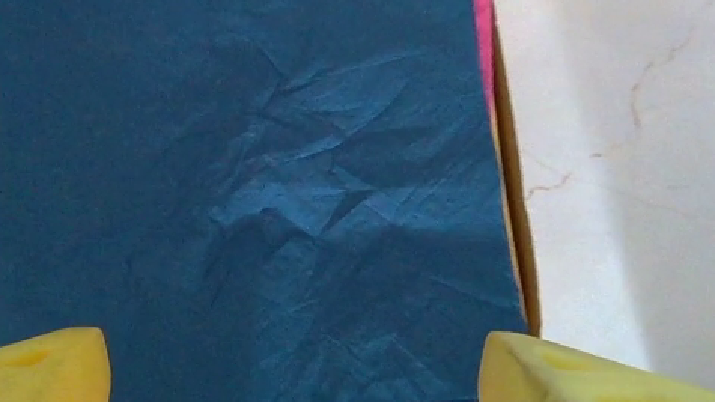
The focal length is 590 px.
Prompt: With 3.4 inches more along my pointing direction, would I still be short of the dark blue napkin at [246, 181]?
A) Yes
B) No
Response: A

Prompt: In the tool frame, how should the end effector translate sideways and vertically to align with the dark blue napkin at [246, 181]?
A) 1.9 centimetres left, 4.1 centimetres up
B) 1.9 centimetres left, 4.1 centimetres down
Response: B

